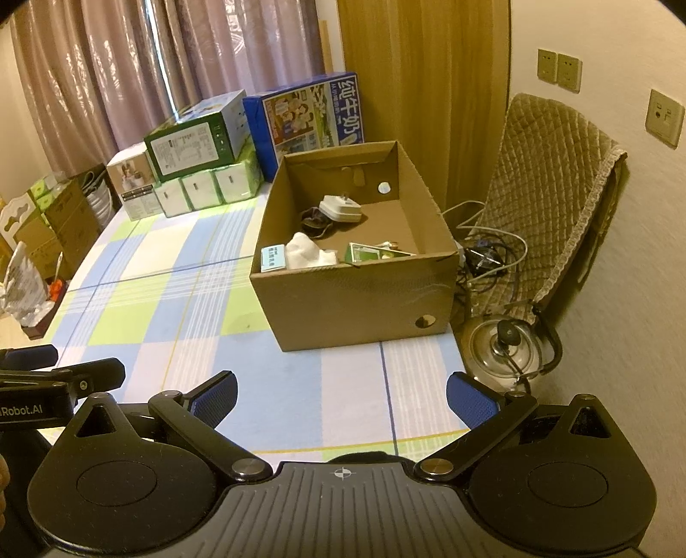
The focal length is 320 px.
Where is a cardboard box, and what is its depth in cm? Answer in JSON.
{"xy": [356, 301], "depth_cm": 34.2}
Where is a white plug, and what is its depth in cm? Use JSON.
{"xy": [342, 208], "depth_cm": 54.6}
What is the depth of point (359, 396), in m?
0.350
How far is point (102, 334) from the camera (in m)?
0.465
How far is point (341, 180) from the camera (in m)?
0.581
